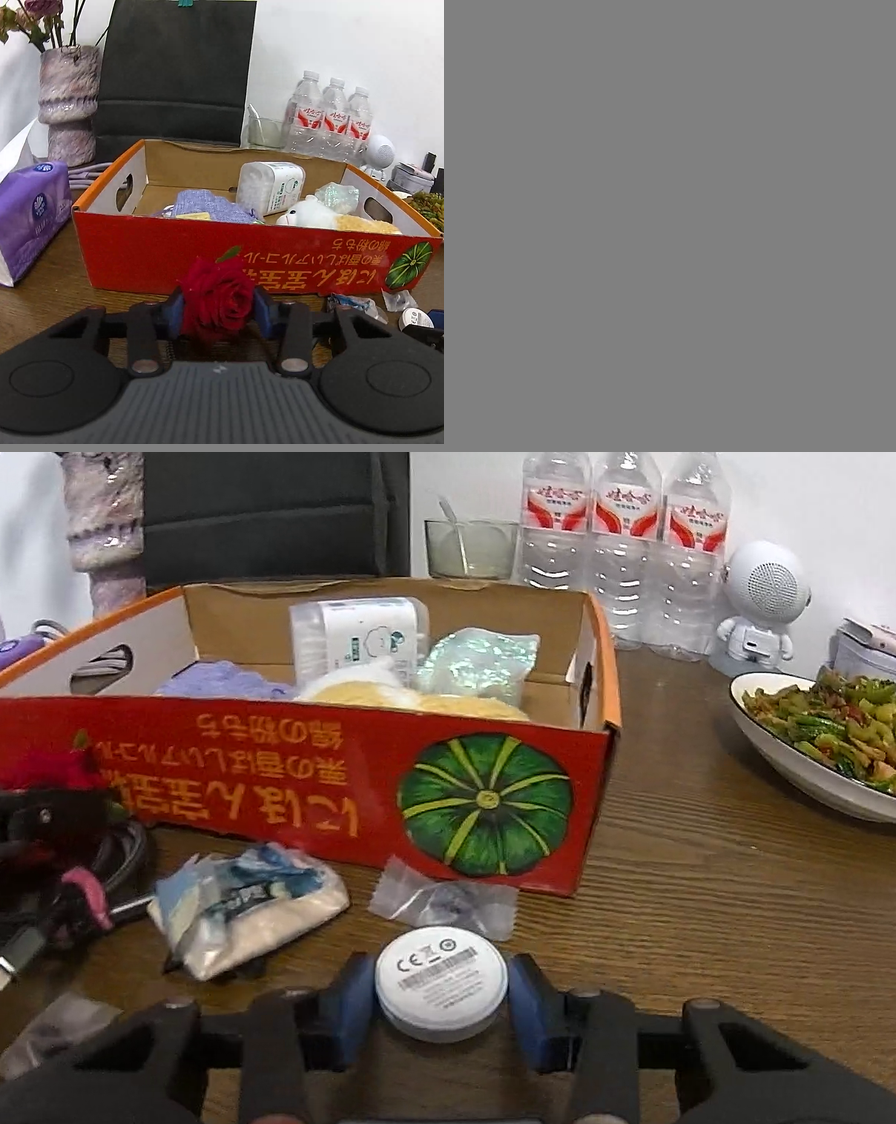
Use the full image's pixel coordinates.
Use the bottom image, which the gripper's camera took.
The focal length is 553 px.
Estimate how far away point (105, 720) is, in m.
0.197
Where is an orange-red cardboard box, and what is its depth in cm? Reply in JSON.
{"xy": [261, 778], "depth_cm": 20.0}
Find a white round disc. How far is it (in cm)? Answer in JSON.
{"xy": [439, 971], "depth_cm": 14.4}
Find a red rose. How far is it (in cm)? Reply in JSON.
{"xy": [58, 767], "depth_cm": 19.1}
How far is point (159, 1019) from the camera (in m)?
0.079
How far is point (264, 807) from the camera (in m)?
0.209
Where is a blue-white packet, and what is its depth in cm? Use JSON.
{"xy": [251, 905], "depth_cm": 17.6}
